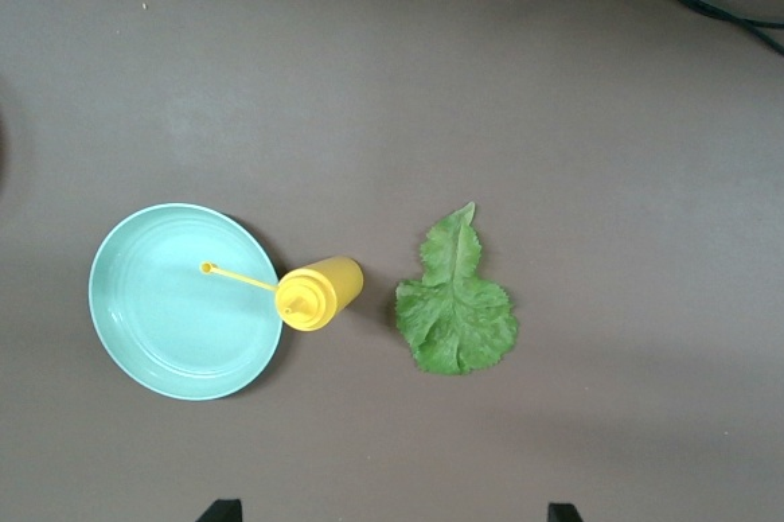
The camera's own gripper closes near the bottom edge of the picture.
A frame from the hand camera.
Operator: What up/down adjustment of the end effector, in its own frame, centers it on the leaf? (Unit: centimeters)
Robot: up 4.0
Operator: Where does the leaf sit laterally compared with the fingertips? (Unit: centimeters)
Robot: right 3.8
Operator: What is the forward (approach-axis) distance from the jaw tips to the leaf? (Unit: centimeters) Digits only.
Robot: 36.0
